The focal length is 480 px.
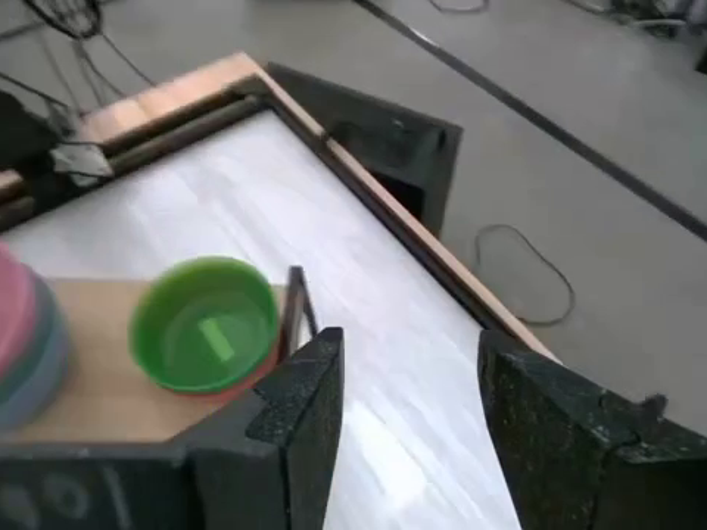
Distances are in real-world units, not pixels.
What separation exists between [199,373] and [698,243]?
1920 millimetres

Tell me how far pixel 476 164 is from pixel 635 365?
98.7 cm

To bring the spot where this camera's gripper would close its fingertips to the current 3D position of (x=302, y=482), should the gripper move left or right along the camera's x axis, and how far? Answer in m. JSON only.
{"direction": "left", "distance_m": 0.022}

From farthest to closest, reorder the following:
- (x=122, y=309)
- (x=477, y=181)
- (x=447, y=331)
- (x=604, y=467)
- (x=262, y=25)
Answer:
(x=262, y=25)
(x=477, y=181)
(x=447, y=331)
(x=122, y=309)
(x=604, y=467)

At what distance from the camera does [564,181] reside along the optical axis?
1.908m

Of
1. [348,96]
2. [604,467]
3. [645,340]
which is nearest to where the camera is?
[604,467]

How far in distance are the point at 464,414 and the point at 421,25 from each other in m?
2.565

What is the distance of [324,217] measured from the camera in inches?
28.03

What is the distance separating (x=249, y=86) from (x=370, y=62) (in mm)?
1753

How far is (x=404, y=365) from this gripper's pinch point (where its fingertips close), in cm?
48.5

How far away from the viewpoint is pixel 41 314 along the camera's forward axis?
0.378m

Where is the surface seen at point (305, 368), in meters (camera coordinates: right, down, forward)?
(-0.008, 0.018, 0.083)

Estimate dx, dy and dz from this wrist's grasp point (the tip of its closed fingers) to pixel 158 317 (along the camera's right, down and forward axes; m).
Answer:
(-0.180, 0.025, 0.299)

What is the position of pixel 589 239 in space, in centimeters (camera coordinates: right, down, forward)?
(88.2, -9.6, 173.5)

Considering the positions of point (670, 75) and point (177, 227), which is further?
point (670, 75)

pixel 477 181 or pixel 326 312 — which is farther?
pixel 477 181

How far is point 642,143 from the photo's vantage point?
2.007 metres

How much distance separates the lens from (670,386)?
55.26 inches

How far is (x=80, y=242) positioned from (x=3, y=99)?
0.669 feet

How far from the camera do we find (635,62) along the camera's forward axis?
232.7cm

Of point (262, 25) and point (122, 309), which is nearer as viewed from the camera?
point (122, 309)

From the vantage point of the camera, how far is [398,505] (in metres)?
0.495

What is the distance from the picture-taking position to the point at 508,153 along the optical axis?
2.014m

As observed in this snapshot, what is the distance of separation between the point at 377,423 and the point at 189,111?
624 millimetres

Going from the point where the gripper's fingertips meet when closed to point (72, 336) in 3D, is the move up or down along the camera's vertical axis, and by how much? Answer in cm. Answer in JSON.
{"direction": "down", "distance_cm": 4.9}

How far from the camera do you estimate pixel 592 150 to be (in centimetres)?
199.1

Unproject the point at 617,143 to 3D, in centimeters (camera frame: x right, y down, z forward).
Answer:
(115.1, -52.8, 201.7)
